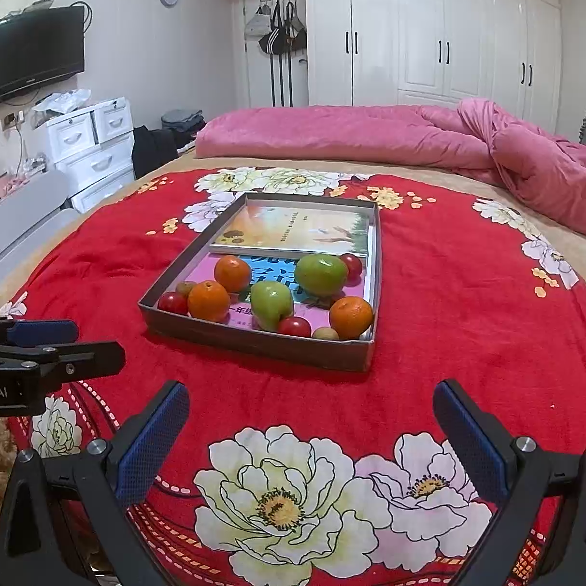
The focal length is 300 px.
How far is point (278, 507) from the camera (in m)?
0.16
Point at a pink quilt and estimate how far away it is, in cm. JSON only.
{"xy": [508, 162], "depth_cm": 54.1}
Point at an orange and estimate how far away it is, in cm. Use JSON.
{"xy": [350, 314], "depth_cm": 24.7}
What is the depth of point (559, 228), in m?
0.48
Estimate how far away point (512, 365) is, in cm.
22.2
